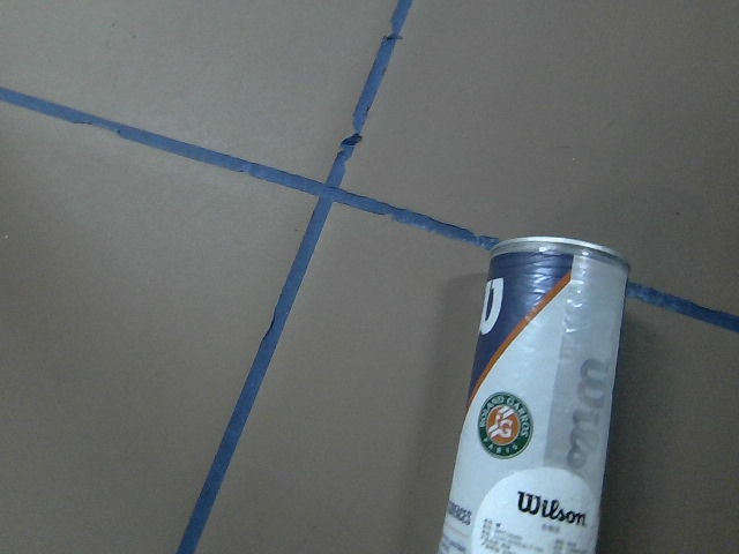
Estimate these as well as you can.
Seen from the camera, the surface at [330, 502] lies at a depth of 32 centimeters.
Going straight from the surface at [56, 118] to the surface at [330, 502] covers 33 centimeters.
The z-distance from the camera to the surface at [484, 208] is 35 centimeters.
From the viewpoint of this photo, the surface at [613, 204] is 35 centimeters away.
